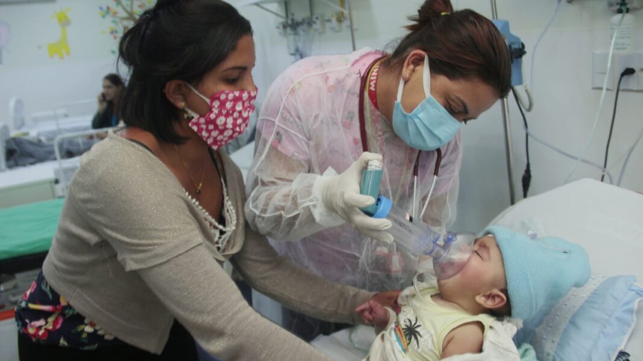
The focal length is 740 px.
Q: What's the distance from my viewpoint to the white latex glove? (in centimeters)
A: 117 cm
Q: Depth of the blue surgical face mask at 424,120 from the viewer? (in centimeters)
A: 131 cm
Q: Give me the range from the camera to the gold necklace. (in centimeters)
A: 134 cm
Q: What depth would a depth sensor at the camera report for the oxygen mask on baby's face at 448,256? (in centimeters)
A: 134 cm
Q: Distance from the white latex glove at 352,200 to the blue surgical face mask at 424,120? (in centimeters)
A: 24 cm
